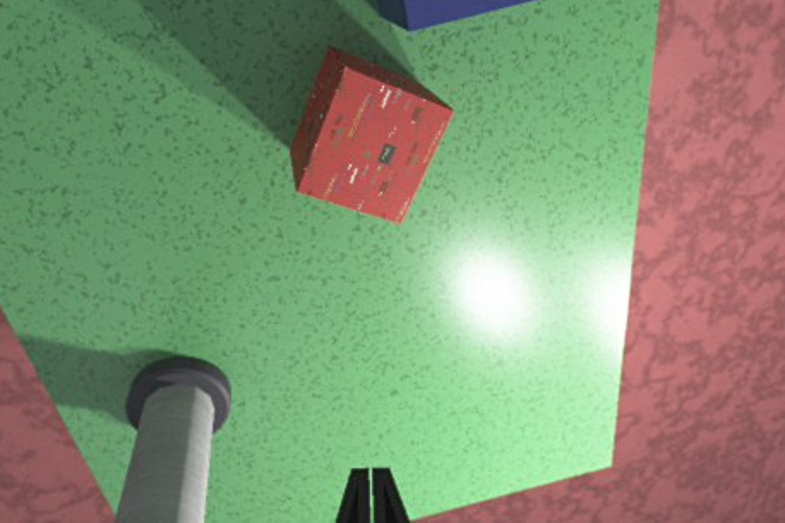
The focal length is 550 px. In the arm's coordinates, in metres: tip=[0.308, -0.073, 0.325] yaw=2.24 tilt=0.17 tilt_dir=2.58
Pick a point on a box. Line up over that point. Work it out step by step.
Box: pixel (365, 136)
Going straight down, the gripper lands at: (288, 99)
Gap right in the image ≈ 0.043 m
Gap up in the image ≈ -0.006 m
Image right, in the arm's axes = (cos(yaw), sin(yaw)) = (cos(2.24), sin(2.24)) = (-0.620, 0.784)
Image up, in the arm's axes = (-sin(yaw), cos(yaw)) = (-0.784, -0.620)
Move = gap right × image right + gap up × image up = 0.043 × (-0.620, 0.784) + (-0.006) × (-0.784, -0.620) = (-0.022, 0.037) m
New position = tip + move = (0.308, -0.073) + (-0.022, 0.037) = (0.286, -0.036) m
Length of the move = √((-0.022)² + 0.037²) = 0.043 m
Lined up to begin with (within 0.02 m)? 0.043 ≥ 0.02, so no
